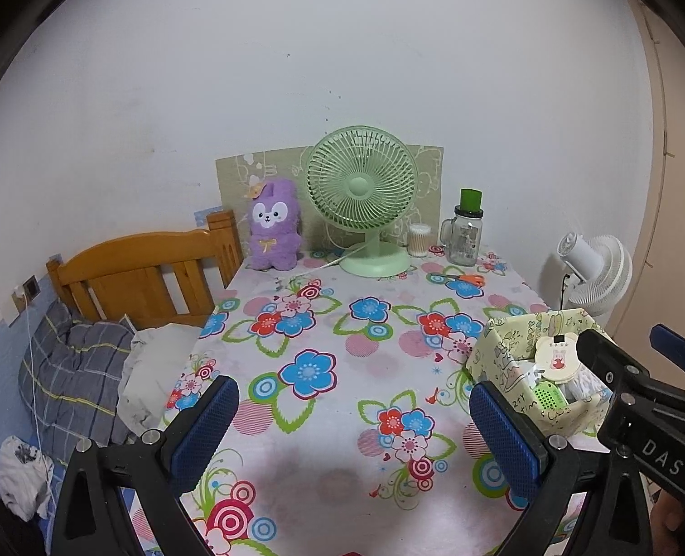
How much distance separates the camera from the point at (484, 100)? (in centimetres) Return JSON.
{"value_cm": 57.2}
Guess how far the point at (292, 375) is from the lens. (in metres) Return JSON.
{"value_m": 0.383}
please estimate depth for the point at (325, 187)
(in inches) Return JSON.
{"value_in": 20.2}
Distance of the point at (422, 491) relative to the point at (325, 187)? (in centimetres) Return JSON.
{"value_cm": 50.5}
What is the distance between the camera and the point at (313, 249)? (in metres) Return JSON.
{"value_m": 0.781}
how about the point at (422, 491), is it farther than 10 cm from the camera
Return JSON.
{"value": true}
